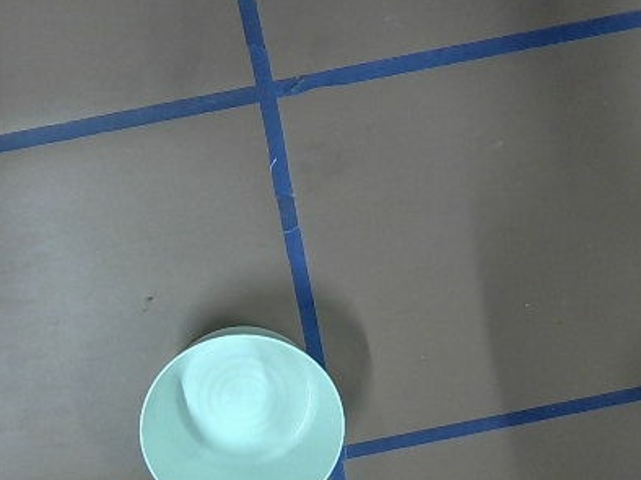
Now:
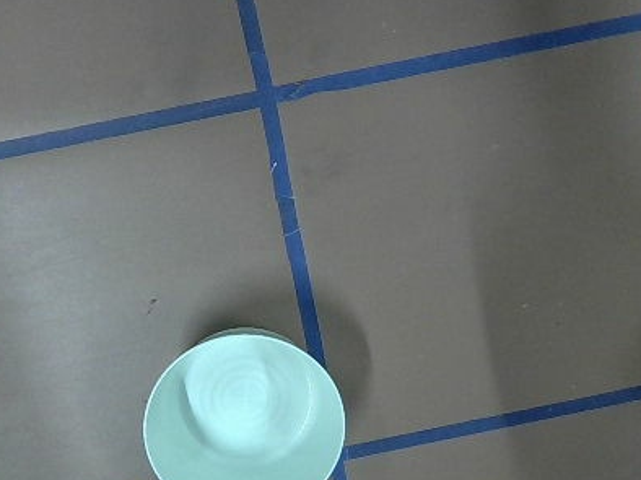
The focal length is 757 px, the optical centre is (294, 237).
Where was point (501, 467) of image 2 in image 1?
[501, 467]
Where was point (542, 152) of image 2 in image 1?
[547, 149]
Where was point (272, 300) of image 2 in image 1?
[271, 298]
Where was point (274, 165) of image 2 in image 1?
[273, 161]
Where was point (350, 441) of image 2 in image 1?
[349, 441]
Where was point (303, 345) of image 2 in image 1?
[302, 345]
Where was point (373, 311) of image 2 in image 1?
[373, 310]
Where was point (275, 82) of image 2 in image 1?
[275, 76]
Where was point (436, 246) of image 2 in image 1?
[438, 244]
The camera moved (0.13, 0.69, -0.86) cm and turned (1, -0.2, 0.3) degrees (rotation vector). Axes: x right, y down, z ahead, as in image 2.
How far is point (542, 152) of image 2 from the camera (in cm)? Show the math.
Match in image 1: (547, 149)
Lens distortion: small
Without the rotation = (547, 149) rotated by (-1, 0.2, -0.3) degrees = (549, 161)
Parallax in y = 161 - 152 = 9 px, too small to triangulate
Depth by eye ≈ 46.1 cm
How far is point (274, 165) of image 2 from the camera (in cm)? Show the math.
Match in image 1: (273, 161)
Lens distortion: small
Without the rotation = (273, 161) rotated by (-1, 0.2, -0.3) degrees = (275, 174)
Parallax in y = 174 - 165 = 9 px, too small to triangulate
Depth by eye ≈ 45.4 cm
